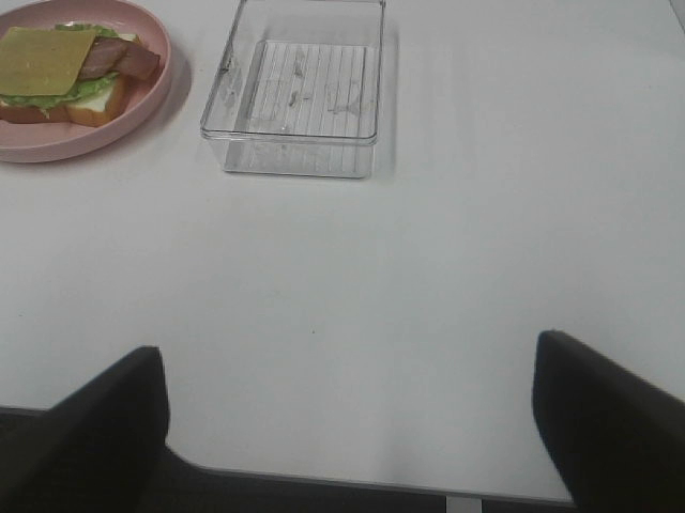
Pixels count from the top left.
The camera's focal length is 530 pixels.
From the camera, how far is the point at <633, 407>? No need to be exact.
85 millimetres
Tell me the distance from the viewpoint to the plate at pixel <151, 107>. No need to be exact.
451 millimetres
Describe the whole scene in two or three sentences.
A white tabletop is seen from above, with an open sandwich on a pink plate in the upper left corner and a clear plastic container beside it. Most of the table is bare. Two dark, blurry gripper fingers reach in from the lower corners.
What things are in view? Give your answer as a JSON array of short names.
["pink plate", "open sandwich", "clear plastic container", "white table", "dark gripper fingers"]
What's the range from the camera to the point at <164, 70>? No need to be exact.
461 millimetres
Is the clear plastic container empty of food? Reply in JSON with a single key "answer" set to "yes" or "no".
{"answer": "yes"}
